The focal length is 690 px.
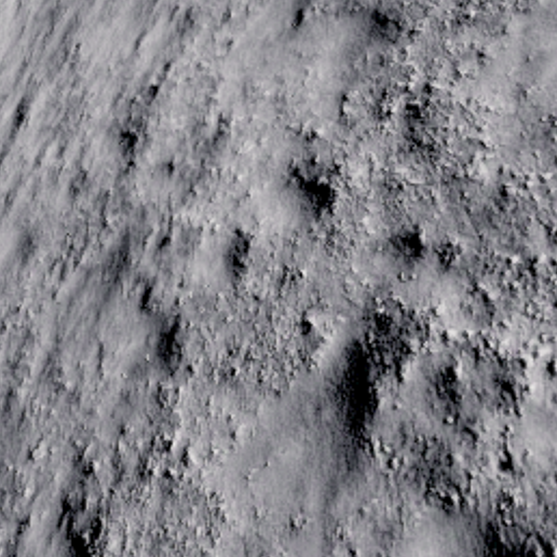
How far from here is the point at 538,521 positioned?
410cm

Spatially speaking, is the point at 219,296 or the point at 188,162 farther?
the point at 188,162

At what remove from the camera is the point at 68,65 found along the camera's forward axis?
1288 cm

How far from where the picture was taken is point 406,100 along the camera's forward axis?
680 centimetres

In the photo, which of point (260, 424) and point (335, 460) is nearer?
point (335, 460)

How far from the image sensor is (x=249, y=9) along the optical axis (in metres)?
9.71

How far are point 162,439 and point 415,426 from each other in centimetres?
258

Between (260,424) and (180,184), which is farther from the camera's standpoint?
(180,184)

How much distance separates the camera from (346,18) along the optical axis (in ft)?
26.8

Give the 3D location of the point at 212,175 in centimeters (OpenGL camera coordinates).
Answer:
(-77, 117, -816)

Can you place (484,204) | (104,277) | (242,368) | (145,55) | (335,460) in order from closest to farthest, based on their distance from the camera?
(335,460), (484,204), (242,368), (104,277), (145,55)

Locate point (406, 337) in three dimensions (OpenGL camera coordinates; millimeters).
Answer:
(997, -478, -5361)

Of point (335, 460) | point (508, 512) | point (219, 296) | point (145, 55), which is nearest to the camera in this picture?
point (508, 512)

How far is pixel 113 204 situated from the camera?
30.4 feet

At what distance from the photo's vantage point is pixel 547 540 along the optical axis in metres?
4.01

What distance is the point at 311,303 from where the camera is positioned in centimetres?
616

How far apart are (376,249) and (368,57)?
2.58m

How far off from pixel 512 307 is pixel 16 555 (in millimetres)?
5395

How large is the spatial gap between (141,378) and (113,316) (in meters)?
1.17

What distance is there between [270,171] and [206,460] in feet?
10.5

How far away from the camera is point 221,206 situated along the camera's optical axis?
25.4 ft

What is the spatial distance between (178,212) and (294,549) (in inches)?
175

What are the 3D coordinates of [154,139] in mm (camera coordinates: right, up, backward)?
(-1683, 1849, -9477)
